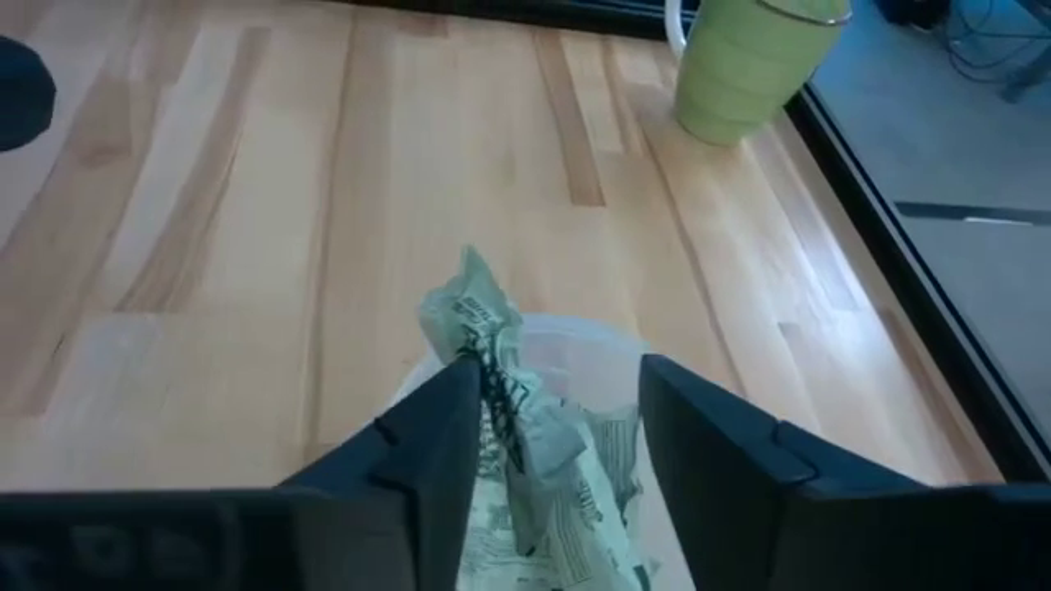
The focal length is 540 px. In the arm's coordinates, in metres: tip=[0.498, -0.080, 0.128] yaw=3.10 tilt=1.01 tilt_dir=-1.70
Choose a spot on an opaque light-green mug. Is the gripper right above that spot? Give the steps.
Opaque light-green mug: pixel (749, 56)
Spot straight below the gripper: (500, 536)
Error right in the picture ≈ 0.139 m
Error up in the picture ≈ 0.265 m
Picture right, in the arm's axes = (cos(yaw), sin(yaw)) = (cos(3.10), sin(3.10)) = (-0.999, 0.042)
Picture up, in the arm's axes = (-sin(yaw), cos(yaw)) = (-0.042, -0.999)
Move = error right × picture right + error up × picture up = 0.139 × (-0.999, 0.042) + 0.265 × (-0.042, -0.999) = (-0.150, -0.259) m
Goal = tip + move = (0.498, -0.080) + (-0.150, -0.259) = (0.348, -0.339) m
Distance to move = √((-0.150)² + (-0.259)²) = 0.299 m
Lined up (within 0.02 m)? 0.299 ≥ 0.02, so no
